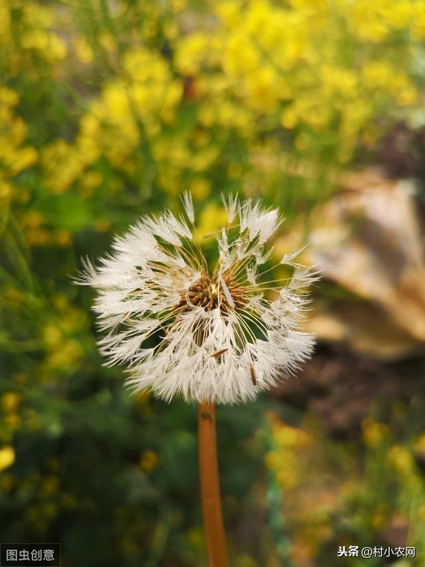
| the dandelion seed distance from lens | 14.9 cm |
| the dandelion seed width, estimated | 4.4 cm |
